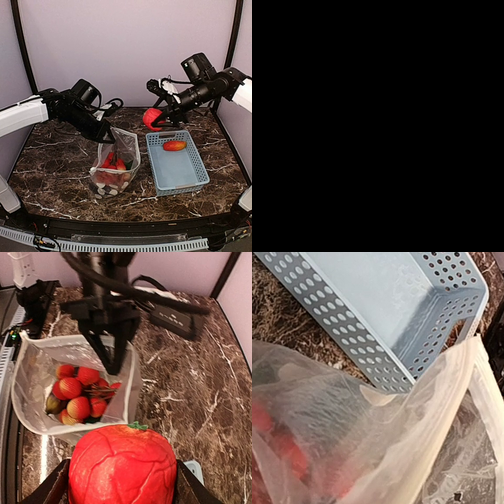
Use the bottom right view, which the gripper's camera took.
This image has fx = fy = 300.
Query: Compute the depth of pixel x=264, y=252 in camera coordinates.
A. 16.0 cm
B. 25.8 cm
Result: B.
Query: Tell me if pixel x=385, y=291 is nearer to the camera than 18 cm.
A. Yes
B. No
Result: B.
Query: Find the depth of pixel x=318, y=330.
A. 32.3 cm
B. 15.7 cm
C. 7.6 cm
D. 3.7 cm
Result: A.
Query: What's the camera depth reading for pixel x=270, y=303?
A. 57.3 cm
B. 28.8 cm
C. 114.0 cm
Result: B.
